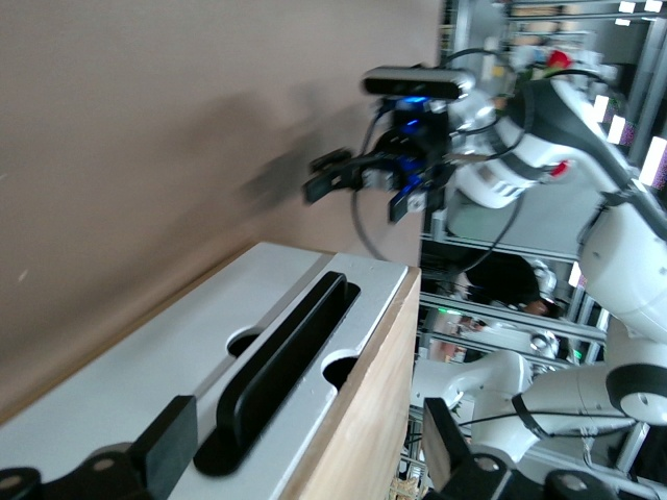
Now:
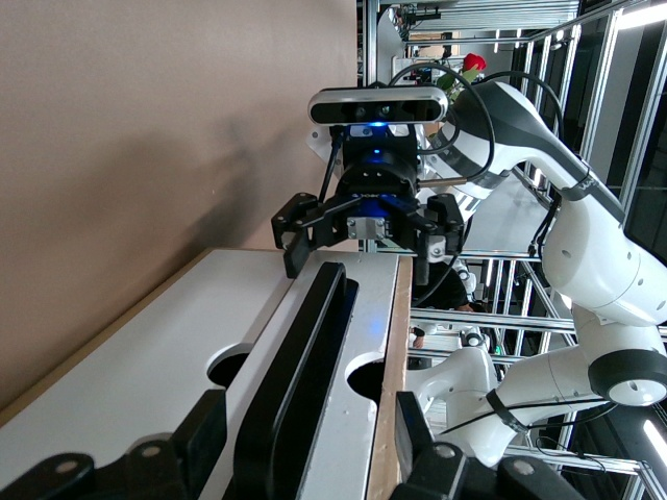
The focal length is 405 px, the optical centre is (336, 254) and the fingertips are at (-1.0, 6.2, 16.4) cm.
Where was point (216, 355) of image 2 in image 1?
[234, 334]
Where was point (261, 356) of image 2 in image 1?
[262, 341]
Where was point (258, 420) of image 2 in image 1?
[236, 389]
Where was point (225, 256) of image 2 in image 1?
[267, 249]
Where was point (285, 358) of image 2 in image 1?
[269, 346]
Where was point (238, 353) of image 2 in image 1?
[252, 334]
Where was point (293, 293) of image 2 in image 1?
[307, 290]
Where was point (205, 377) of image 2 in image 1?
[225, 350]
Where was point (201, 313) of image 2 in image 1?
[233, 298]
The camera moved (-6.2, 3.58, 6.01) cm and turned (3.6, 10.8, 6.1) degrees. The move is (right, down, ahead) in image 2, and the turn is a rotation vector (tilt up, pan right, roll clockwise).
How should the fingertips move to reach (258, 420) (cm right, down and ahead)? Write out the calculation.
Same point in image 1: (236, 389)
Lens distortion: small
Without the rotation = (236, 389) rotated by (-3.6, -10.8, -6.1) degrees = (165, 443)
Shift in x = 165 - 258 = -93 px
Pixels from centre = 165 - 336 = -171 px
Depth = (focal length * move right - pixels from centre * move ahead) / shift = (405 * (-6.2) - (-171) * 6.01) / (-93) = (-2511 - (-1027.71)) / (-93) = -1483.29 / (-93) = 15.9 cm
Right of the camera = (x - centre x) * depth / focal length = (258 - 336) * 15.9 / 405 = -3.1 cm
Down from the camera = (y - centre y) * depth / focal length = (420 - 254) * 15.9 / 405 = 6.5 cm
Offset = (right, down, depth) - fingertips = (-3.1, 6.5, 15.9) - (-1.0, 6.2, 16.4) = (-2.1, 0.3, -0.5) cm
Between the fingers? maybe
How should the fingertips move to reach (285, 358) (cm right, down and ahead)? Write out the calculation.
Same point in image 1: (269, 346)
Lens distortion: small
Without the rotation = (269, 346) rotated by (-3.6, -10.8, -6.1) degrees = (198, 390)
Shift in x = 198 - 285 = -87 px
Pixels from centre = 198 - 336 = -138 px
Depth = (focal length * move right - pixels from centre * move ahead) / shift = (405 * (-6.2) - (-138) * 6.01) / (-87) = (-2511 - (-829.38)) / (-87) = -1681.62 / (-87) = 19.3 cm
Right of the camera = (x - centre x) * depth / focal length = (285 - 336) * 19.3 / 405 = -2.4 cm
Down from the camera = (y - centre y) * depth / focal length = (358 - 254) * 19.3 / 405 = 5.0 cm
Offset = (right, down, depth) - fingertips = (-2.4, 5.0, 19.3) - (-1.0, 6.2, 16.4) = (-1.4, -1.2, 2.9) cm
Between the fingers? no
